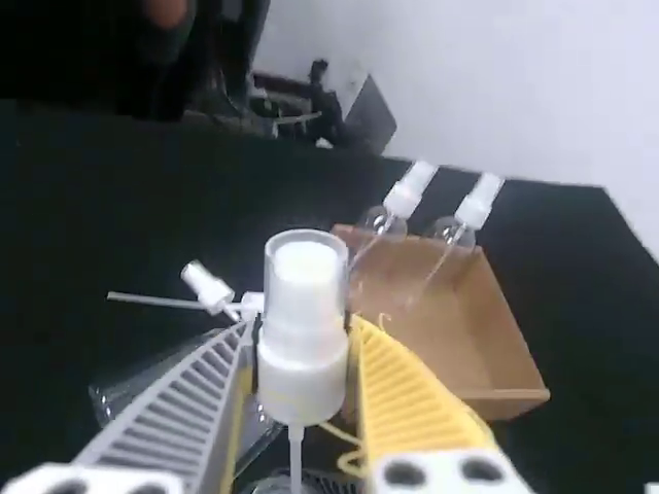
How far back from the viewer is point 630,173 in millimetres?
729

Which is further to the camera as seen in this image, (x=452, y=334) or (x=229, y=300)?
(x=452, y=334)

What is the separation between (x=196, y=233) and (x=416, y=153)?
942 millimetres

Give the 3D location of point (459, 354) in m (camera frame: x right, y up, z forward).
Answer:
(0.131, -0.106, 0.433)

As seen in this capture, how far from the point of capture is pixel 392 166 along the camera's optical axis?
0.586 meters

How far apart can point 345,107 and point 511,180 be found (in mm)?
1062

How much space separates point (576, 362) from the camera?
486mm

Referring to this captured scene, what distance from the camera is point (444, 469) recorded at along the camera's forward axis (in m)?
0.073

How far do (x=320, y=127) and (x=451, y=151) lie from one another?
643mm

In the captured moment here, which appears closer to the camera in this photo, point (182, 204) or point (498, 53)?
point (182, 204)

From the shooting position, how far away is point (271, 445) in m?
0.321

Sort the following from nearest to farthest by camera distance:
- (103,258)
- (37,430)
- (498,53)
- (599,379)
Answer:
(37,430) → (103,258) → (599,379) → (498,53)

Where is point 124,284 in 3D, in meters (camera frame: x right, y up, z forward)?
(-0.147, -0.034, 0.359)

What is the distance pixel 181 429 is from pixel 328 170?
18.43 inches

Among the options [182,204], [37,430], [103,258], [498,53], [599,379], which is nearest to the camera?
[37,430]

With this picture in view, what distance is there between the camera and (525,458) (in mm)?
390

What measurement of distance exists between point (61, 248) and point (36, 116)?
0.159 meters

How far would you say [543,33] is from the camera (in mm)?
884

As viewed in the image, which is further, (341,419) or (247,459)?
(341,419)

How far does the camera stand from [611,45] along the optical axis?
760 mm

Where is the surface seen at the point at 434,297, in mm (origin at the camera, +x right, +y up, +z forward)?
(117, -58, 468)

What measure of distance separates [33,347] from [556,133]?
86.6cm

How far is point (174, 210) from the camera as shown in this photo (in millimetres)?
422
